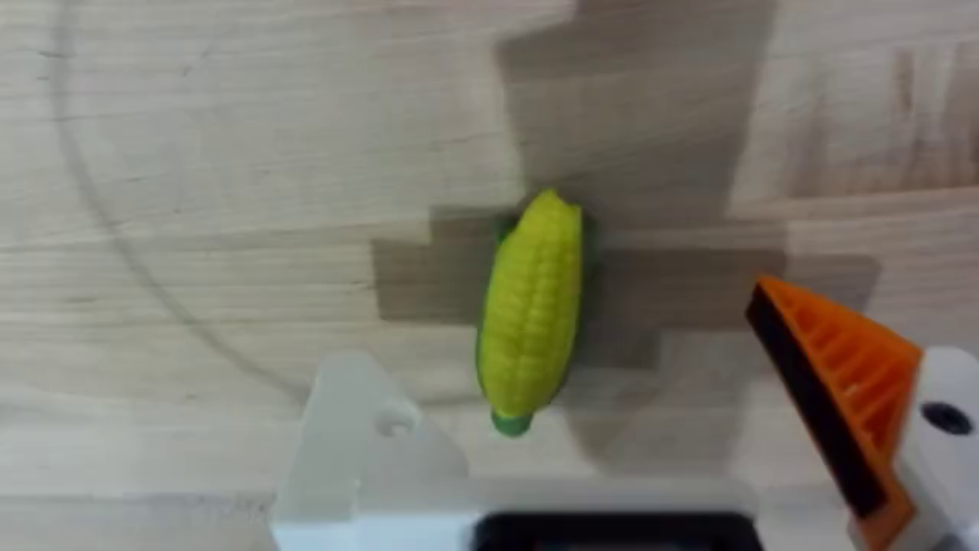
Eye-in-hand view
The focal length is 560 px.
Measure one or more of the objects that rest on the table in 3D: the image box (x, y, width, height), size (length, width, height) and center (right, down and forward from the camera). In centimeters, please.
yellow toy corn: [476, 190, 107, 246]; [8.4, 3.1, 3.6]; [1.3, 1.3, 19.6] cm

